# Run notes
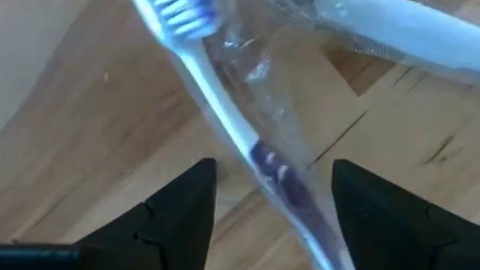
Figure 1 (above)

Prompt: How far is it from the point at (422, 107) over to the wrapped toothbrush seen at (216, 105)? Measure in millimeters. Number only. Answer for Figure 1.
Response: 74

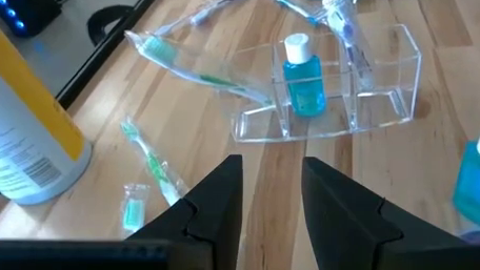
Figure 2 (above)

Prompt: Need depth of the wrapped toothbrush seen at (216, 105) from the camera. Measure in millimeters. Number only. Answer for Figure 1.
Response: 113

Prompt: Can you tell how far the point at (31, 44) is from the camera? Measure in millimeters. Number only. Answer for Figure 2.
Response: 3169

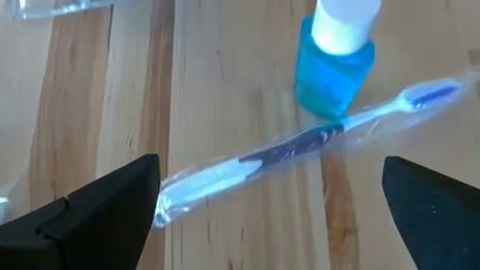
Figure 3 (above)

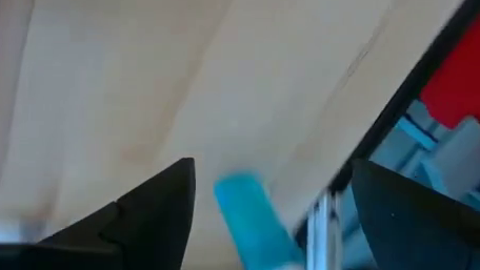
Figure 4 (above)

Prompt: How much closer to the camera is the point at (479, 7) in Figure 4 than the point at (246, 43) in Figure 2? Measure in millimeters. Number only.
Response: 327

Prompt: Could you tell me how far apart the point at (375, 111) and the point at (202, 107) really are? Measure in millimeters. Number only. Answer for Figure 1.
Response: 62

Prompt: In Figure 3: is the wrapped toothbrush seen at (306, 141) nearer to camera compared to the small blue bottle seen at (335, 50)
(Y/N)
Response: N

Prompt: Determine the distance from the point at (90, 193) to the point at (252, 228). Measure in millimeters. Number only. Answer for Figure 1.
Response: 62

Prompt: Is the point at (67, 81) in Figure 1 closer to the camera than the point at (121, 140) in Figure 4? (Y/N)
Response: Y

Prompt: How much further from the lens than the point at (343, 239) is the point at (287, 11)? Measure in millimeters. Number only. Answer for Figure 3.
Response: 39

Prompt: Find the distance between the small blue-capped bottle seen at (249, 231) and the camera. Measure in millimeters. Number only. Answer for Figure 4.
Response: 189

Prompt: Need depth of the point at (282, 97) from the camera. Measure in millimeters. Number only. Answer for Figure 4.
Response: 196

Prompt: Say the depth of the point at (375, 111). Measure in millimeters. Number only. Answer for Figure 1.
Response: 122

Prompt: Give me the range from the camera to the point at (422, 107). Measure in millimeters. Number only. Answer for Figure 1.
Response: 122

